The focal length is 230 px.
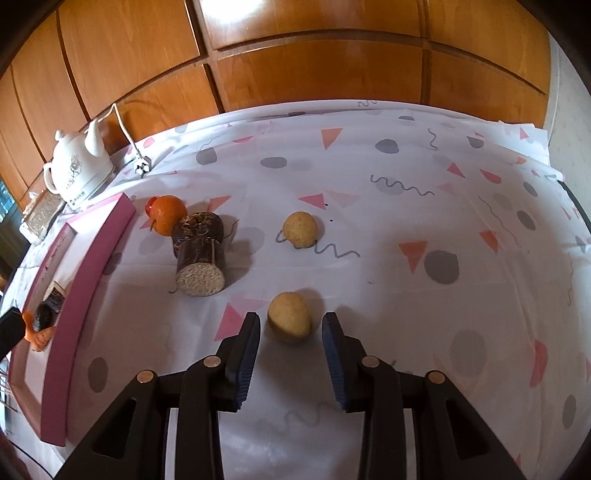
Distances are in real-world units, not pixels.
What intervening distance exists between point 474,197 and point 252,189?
243 mm

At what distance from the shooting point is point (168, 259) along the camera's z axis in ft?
0.604

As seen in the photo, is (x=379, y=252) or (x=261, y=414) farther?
(x=379, y=252)

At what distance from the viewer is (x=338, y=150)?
249 millimetres

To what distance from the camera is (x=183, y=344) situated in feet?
0.436

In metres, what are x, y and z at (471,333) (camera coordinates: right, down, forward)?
(0.117, 0.049, 0.106)

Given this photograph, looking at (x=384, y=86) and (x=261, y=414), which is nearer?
(x=261, y=414)

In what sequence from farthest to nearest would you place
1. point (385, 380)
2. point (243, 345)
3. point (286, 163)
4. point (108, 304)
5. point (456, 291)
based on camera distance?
1. point (286, 163)
2. point (108, 304)
3. point (456, 291)
4. point (243, 345)
5. point (385, 380)

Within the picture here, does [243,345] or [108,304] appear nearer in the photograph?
[243,345]

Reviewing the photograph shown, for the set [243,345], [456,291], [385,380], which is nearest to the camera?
[385,380]

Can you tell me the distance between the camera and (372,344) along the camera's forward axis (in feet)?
0.390

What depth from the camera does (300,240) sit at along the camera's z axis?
165 millimetres

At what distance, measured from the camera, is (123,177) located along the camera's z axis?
349 mm

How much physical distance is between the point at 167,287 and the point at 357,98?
415 mm

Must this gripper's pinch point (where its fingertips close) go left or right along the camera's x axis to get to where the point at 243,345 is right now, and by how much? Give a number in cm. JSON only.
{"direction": "left", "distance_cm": 2.1}

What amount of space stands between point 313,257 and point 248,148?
0.182 m

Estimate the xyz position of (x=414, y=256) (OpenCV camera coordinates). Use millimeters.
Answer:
(91, -1, 150)

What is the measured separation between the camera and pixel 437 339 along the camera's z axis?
0.365ft

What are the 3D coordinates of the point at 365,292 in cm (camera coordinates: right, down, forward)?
(4.8, 2.2, 14.0)

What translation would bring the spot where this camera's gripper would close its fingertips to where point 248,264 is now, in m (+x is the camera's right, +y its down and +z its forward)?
(-0.033, -0.031, 0.041)

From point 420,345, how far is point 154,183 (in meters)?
0.351

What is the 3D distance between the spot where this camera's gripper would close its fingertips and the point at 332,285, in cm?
3.7

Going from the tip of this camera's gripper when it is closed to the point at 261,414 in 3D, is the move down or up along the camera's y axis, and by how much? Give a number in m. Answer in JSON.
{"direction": "down", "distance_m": 0.049}

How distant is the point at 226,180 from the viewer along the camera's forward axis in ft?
0.812

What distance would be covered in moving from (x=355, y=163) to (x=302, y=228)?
12.7 centimetres

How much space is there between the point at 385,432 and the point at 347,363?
3.3 centimetres

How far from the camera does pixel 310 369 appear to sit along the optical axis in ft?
0.380
